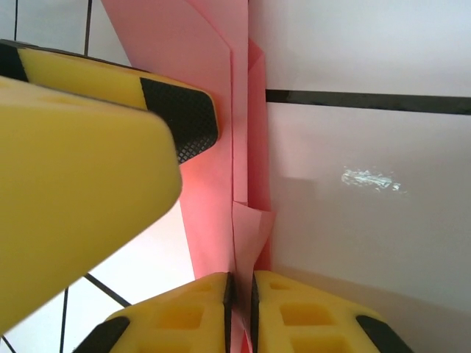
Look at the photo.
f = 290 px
The thin salmon-pink paper sheet at pixel (192, 42): lateral and vertical shift needed to align the TCP, in centimeters? Left: 1.7 cm; up: 7.0 cm
How far is the thin salmon-pink paper sheet at pixel (192, 42) in front of your fingers, counting only the direction they point, in centimeters? 4.2 cm
